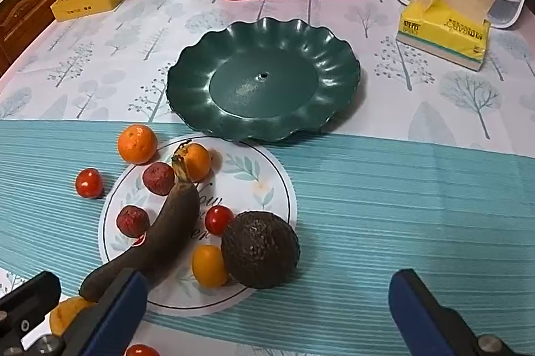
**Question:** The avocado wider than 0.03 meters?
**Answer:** yes

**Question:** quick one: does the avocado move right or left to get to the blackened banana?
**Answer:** left

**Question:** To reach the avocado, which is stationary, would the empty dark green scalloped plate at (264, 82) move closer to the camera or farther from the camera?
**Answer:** closer

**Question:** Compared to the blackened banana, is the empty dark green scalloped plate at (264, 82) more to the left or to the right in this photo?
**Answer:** right

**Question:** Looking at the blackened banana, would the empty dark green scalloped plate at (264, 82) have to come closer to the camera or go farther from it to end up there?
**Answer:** closer

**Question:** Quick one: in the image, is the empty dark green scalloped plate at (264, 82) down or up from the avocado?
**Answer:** up

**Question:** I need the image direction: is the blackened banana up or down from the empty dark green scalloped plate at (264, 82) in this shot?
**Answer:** down

